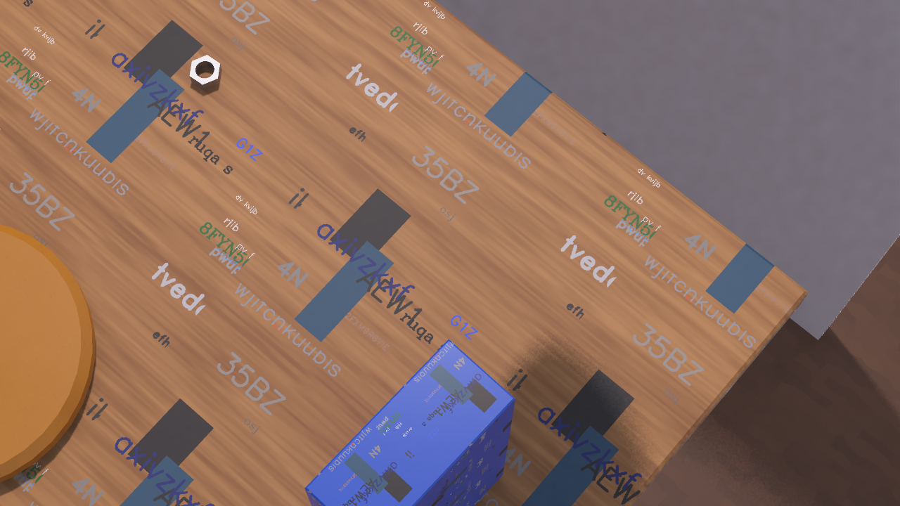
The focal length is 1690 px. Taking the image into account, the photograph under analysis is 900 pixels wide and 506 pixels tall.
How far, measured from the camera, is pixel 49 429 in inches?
34.44

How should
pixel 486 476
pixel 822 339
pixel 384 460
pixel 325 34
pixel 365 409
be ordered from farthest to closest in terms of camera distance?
pixel 822 339, pixel 325 34, pixel 365 409, pixel 486 476, pixel 384 460

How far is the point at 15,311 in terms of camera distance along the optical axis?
0.894 metres

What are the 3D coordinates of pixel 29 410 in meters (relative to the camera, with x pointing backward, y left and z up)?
(-0.877, 0.219, -0.082)

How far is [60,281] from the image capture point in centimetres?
90.0

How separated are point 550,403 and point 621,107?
0.854 metres

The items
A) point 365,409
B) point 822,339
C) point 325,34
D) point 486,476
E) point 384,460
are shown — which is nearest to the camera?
point 384,460

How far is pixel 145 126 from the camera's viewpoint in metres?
0.948

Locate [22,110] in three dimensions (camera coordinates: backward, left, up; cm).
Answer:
(-95.1, 24.1, 8.0)

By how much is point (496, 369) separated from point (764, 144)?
2.342 feet

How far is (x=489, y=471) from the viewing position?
32.76 inches

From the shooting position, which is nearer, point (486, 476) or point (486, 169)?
point (486, 476)

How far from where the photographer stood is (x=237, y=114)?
0.951m

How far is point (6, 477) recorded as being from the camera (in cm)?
87.5

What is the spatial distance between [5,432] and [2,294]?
0.075m

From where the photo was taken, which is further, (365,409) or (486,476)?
(365,409)

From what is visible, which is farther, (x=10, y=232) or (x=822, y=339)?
(x=822, y=339)

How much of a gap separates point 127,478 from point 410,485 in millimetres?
229

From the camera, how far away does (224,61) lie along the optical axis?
0.961 meters

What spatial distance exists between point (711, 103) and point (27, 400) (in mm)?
850

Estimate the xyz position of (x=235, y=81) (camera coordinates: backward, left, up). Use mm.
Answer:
(-957, 122, 98)

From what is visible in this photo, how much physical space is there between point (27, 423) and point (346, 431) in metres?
0.166

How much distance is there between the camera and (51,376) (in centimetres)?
88.3
